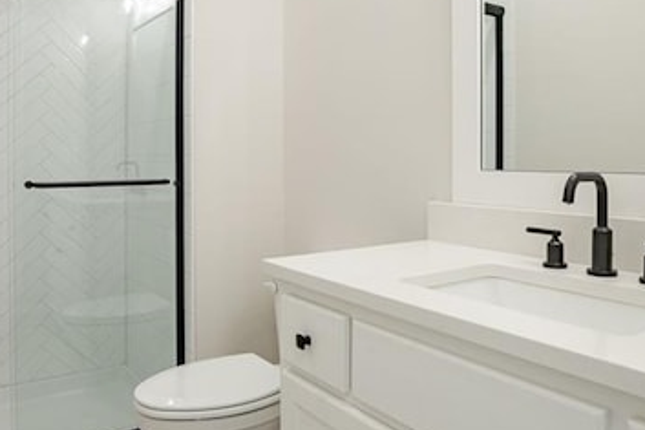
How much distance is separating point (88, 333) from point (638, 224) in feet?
6.80

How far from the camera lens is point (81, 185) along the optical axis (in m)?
2.33

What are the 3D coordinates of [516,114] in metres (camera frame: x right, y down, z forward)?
(0.49, -0.26, 1.45)

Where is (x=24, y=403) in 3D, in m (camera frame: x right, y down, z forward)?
(-1.12, 0.70, 2.25)

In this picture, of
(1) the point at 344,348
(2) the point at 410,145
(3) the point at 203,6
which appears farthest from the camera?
(3) the point at 203,6

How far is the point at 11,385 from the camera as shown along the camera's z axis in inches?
96.0

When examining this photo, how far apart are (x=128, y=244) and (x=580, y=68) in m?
1.86

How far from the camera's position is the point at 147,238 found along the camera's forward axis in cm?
239

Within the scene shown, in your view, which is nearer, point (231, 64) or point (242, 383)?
point (242, 383)

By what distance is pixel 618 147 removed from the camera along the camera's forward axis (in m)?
1.25

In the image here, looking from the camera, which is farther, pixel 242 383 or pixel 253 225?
pixel 253 225

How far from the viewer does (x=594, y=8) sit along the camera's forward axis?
1281 millimetres

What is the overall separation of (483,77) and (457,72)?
0.07 m

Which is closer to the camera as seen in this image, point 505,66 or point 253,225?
point 505,66

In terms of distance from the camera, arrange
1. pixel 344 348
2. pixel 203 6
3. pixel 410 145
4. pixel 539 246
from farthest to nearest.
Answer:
pixel 203 6
pixel 410 145
pixel 539 246
pixel 344 348

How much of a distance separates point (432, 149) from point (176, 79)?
1.11 meters

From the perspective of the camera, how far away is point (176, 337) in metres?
2.27

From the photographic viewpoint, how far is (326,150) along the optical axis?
2.10 meters

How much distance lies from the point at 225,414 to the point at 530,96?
116 centimetres

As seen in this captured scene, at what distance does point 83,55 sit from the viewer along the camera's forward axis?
2321 mm

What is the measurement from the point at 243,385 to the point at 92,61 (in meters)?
1.46

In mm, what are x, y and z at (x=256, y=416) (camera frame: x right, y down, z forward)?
(-183, 550, 1667)

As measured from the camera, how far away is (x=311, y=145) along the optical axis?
218 cm
